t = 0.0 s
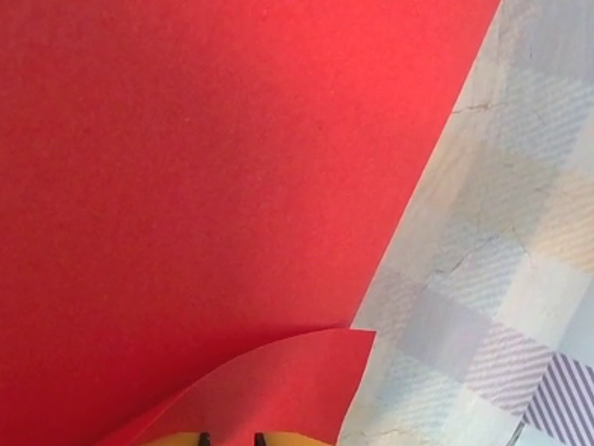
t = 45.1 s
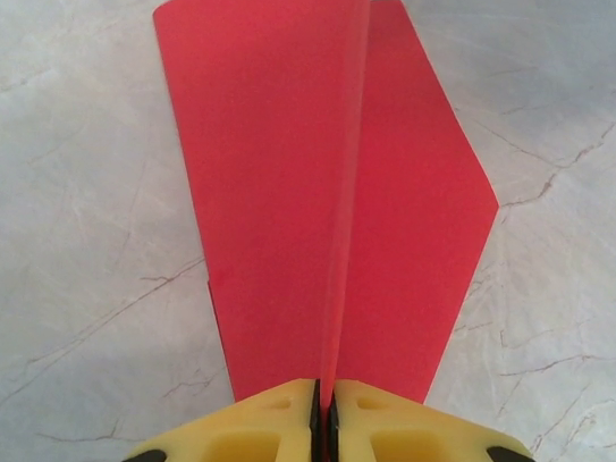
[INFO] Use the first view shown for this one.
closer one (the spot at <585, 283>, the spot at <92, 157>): spot at <92, 157>
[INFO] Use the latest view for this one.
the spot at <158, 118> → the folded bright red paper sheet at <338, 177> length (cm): 5.9
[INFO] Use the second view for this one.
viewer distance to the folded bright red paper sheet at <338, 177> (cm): 13.9
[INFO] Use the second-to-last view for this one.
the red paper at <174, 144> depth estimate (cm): 6.6
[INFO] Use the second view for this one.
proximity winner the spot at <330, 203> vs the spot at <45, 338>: spot at <45, 338>
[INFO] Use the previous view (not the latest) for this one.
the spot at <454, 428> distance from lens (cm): 30.2
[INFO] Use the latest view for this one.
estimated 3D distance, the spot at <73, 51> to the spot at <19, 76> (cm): 1.8
